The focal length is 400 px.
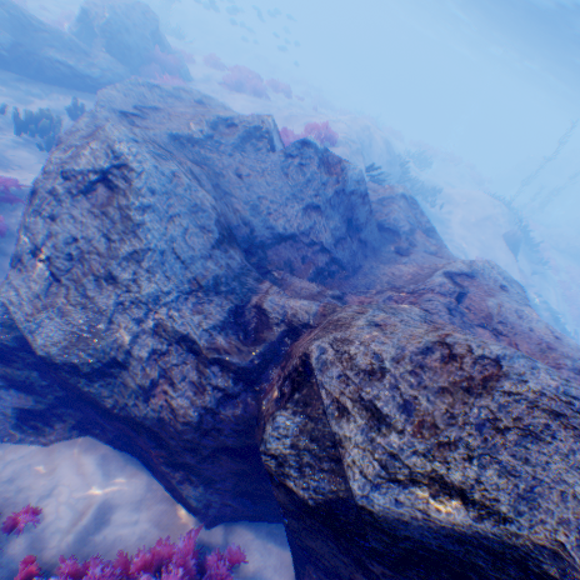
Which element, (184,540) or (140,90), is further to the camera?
(140,90)

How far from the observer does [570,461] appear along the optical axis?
2.15 metres

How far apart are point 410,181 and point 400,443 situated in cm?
2410

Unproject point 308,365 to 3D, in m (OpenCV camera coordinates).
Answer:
(0.18, 0.71, 3.68)

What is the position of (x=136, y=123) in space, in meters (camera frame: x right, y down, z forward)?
(-2.86, -3.14, 8.07)

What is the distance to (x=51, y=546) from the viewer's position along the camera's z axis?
453 centimetres

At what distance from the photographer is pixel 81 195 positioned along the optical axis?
19.7 feet

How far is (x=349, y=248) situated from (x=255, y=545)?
5528 millimetres

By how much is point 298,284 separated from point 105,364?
2.99 metres

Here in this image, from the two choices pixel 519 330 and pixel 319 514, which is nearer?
pixel 319 514

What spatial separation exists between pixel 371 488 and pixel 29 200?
6792 millimetres

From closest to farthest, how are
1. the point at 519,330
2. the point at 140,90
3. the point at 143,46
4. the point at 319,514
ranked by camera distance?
1. the point at 319,514
2. the point at 519,330
3. the point at 140,90
4. the point at 143,46

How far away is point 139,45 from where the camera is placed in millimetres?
17867

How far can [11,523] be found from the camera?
4630 mm

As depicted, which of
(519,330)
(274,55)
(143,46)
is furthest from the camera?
(274,55)

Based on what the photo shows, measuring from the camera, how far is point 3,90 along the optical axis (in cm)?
1339

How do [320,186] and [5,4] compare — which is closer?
[320,186]

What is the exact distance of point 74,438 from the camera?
231 inches

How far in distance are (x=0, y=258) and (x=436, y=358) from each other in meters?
7.80

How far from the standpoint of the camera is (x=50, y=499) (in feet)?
16.5

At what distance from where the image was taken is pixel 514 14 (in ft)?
91.7

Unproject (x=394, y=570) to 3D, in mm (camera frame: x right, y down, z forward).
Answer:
(814, 2179, 2920)

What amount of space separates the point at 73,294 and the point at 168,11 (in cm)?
3872
